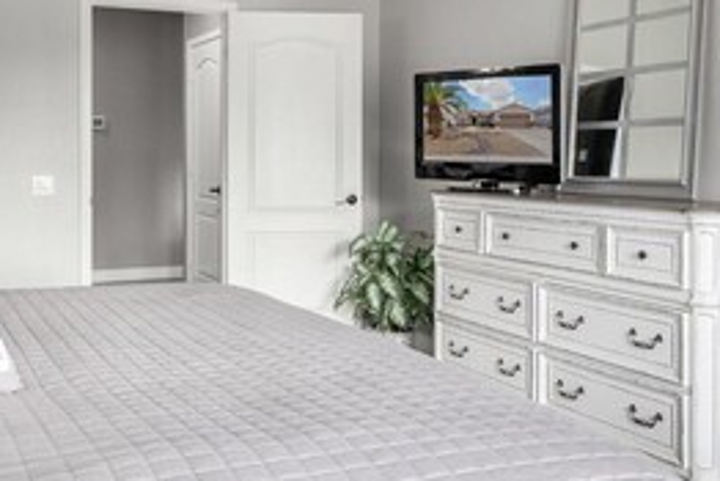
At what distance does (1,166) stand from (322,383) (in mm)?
3114

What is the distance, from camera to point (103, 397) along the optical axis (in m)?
1.50

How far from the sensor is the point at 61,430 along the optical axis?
51.7 inches

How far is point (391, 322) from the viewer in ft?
15.1

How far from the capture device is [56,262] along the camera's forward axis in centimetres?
432

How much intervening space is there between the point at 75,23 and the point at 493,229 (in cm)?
239

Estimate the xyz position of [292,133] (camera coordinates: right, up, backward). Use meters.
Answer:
(-0.39, 0.61, -4.70)

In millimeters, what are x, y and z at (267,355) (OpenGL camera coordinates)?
(-201, -237, -1815)

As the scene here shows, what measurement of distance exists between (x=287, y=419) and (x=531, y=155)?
2548mm

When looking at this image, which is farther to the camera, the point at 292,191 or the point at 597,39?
the point at 292,191

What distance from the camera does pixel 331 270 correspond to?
4.84 m

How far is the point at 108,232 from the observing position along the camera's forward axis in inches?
269

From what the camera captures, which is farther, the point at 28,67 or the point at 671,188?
the point at 28,67

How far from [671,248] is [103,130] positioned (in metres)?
5.06

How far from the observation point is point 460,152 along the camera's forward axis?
4.05 metres

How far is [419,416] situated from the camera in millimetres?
1466

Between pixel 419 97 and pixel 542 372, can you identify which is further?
pixel 419 97

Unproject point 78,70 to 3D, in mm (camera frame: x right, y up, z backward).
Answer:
(-1489, 899, -4256)

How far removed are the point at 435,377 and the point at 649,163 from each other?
2037 mm

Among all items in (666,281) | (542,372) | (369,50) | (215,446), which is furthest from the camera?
(369,50)

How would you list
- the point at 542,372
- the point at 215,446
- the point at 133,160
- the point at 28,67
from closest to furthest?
the point at 215,446, the point at 542,372, the point at 28,67, the point at 133,160

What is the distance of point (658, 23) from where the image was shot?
3349mm

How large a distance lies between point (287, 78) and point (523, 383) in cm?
215
